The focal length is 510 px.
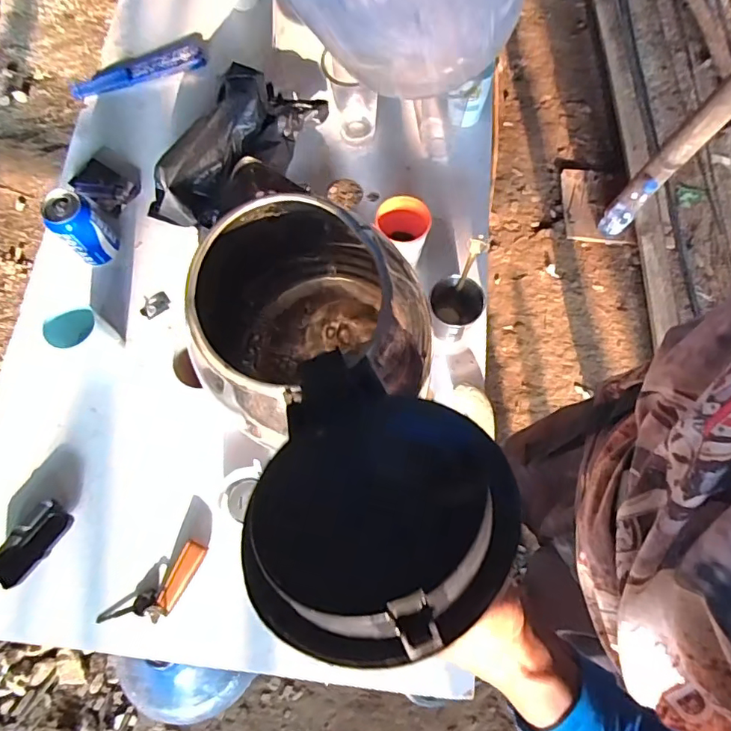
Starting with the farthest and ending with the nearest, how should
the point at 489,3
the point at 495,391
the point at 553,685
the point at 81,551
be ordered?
the point at 495,391
the point at 81,551
the point at 489,3
the point at 553,685

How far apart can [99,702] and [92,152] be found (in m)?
1.180

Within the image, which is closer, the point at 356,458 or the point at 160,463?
the point at 356,458

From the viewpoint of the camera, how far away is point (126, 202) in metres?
0.822

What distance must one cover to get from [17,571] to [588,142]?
183.1 cm

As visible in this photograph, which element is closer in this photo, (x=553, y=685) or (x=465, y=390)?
(x=553, y=685)

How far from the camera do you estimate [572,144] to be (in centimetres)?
167.1

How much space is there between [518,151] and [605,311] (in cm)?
61.3

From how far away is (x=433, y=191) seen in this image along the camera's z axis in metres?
0.872

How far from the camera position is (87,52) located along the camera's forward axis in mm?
1856

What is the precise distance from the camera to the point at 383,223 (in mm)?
718

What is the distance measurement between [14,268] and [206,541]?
4.363 ft

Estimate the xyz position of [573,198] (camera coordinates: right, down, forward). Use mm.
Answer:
(651, -523, 1601)

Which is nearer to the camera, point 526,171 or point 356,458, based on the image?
point 356,458

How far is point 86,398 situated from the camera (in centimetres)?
73.3

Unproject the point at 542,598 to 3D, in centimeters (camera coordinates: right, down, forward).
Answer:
(23.1, 30.4, 66.7)

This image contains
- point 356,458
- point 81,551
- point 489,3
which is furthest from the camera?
point 81,551

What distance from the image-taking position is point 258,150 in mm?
775

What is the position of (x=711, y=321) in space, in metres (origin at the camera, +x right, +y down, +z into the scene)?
(0.240, -0.031, 0.355)

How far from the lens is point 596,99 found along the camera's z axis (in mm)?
1729

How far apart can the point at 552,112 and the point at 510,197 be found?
395 mm

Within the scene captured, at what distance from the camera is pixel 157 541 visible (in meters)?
0.677

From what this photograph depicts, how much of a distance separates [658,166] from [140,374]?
1342 millimetres
